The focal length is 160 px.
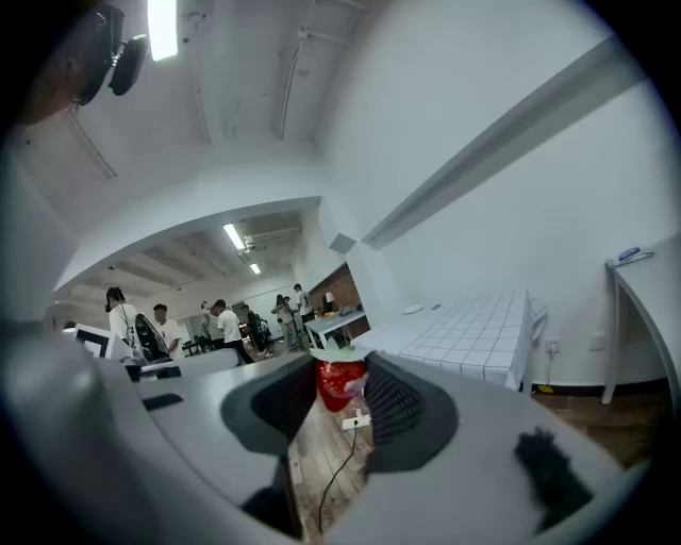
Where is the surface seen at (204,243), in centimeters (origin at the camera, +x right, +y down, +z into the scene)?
(-366.2, -73.1, 351.3)

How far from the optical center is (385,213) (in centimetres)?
116.8

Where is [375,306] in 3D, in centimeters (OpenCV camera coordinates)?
(34.3, 36.5, 160.8)

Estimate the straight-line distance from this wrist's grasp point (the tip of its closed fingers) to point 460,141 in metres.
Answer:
0.99

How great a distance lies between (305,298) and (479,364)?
399.8 cm

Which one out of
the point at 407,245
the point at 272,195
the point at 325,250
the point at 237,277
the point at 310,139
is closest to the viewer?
the point at 407,245

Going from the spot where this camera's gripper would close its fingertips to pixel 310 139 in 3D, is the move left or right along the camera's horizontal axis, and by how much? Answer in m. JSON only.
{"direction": "left", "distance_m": 0.427}

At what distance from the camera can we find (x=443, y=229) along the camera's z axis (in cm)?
94.0

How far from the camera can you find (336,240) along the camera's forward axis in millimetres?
1682

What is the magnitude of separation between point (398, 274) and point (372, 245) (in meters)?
0.40

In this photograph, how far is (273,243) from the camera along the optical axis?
4.26 metres

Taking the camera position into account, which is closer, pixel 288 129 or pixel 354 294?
pixel 288 129

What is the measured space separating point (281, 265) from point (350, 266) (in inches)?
201.36

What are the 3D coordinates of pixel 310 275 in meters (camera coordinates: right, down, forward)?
(-0.809, 0.120, 4.075)

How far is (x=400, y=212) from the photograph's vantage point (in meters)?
1.19

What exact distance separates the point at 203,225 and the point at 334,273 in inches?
78.02

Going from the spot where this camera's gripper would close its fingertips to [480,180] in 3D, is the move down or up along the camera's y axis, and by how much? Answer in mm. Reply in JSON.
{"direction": "up", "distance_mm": 535}

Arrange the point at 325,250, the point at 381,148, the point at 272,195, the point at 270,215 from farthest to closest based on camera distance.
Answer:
the point at 270,215, the point at 325,250, the point at 272,195, the point at 381,148

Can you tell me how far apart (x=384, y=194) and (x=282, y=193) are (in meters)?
1.08

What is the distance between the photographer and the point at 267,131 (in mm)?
1649

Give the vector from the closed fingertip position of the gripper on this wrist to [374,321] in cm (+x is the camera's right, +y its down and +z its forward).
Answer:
(36.4, 51.7, 160.6)

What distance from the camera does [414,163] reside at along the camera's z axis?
0.81 metres

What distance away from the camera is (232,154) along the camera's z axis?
1.44m

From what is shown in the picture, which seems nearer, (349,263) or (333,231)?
(333,231)

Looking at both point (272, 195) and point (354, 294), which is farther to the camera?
point (354, 294)

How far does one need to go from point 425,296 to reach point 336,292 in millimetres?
2078

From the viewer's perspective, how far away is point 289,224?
12.312ft
